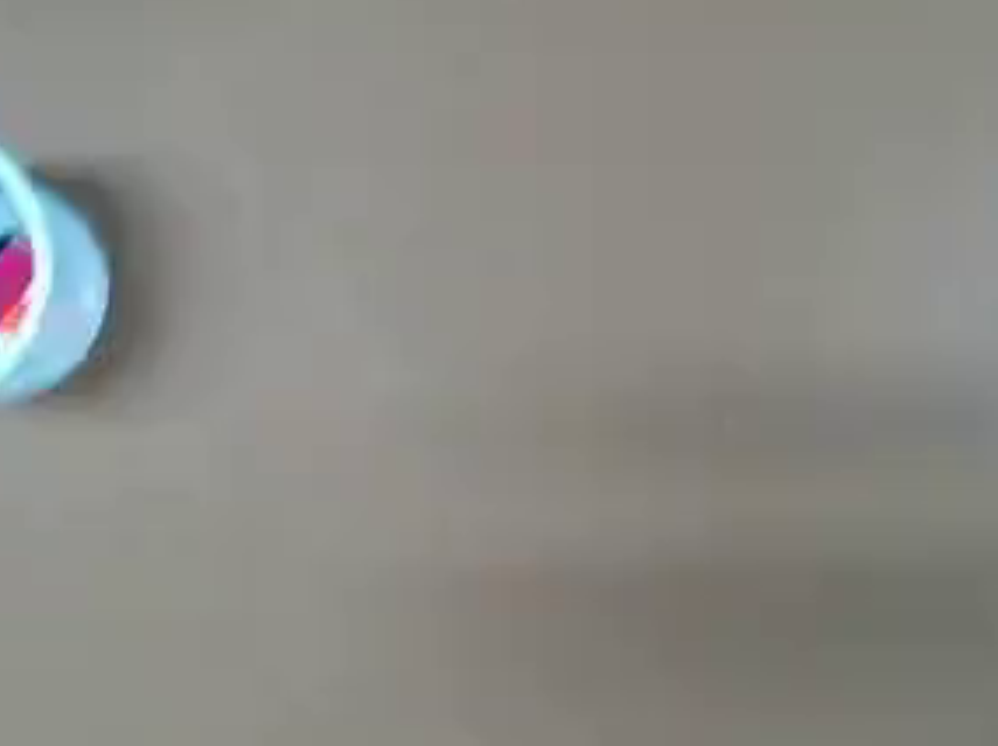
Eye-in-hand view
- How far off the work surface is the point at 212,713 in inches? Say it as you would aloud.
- Zero inches
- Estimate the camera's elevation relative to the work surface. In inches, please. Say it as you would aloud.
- Twenty-one inches
